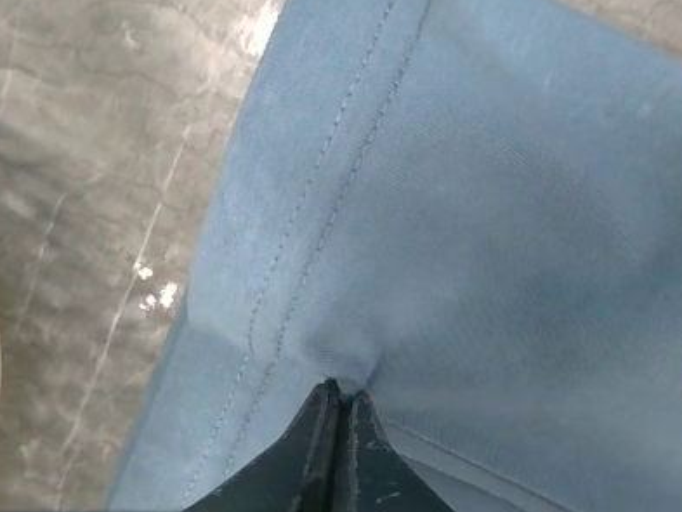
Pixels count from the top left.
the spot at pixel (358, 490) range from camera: 0.086 m
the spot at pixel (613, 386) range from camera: 0.157 m
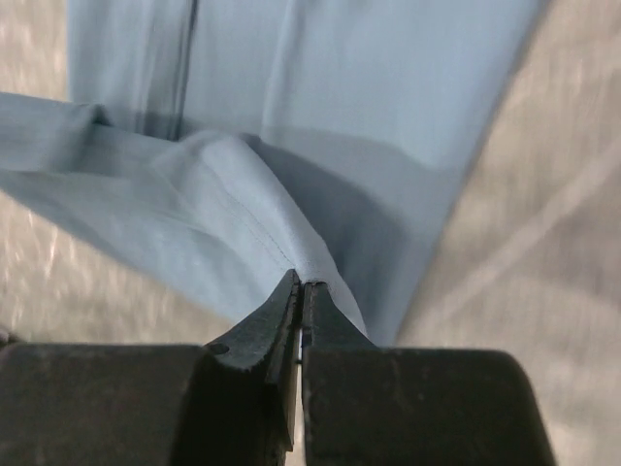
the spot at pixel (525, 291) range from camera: 0.189 m
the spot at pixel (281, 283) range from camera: 0.125 m
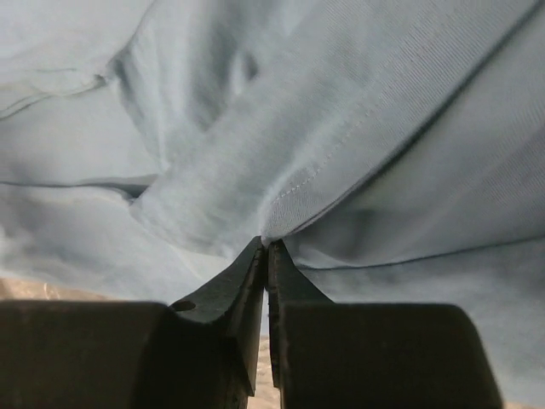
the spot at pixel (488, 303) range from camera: 0.133 m
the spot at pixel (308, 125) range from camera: 0.141 m
